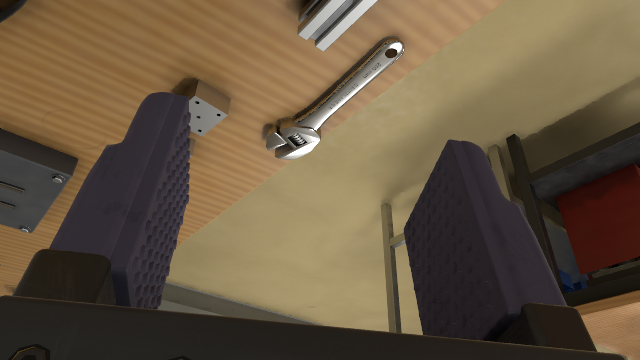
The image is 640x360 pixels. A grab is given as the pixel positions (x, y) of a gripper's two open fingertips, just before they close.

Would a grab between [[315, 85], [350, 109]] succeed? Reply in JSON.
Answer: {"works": true}

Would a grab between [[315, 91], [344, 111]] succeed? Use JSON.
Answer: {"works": true}

